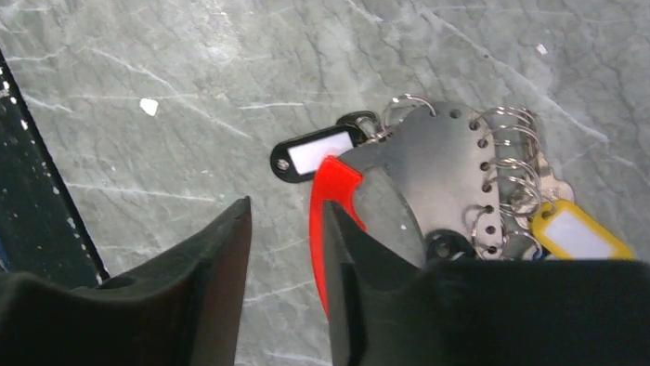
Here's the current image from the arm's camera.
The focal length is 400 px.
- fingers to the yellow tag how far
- 0.124 metres
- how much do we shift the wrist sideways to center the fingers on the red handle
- 0.022 metres right
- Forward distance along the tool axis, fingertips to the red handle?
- 0.031 metres
